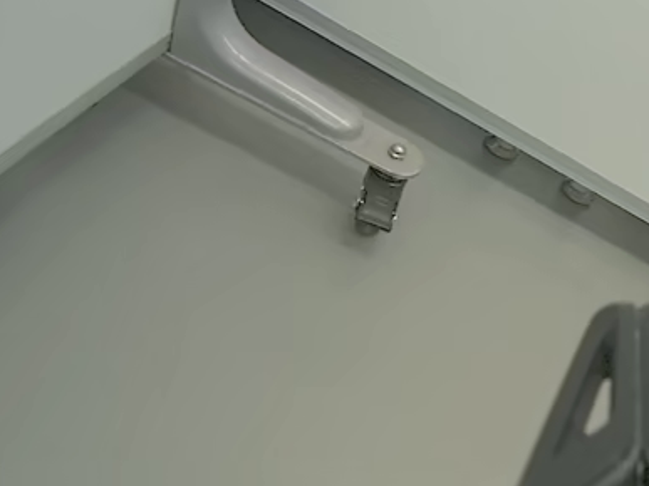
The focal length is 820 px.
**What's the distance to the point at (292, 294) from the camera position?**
Looks like 28.5 inches.

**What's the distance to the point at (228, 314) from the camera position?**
Looks like 27.3 inches.

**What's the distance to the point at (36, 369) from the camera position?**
Looks like 24.7 inches.

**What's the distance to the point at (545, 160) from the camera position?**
Looks like 32.7 inches.

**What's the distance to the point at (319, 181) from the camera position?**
Looks like 32.4 inches.

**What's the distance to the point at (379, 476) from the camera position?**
Looks like 24.4 inches.

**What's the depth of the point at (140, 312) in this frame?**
About 26.7 inches.

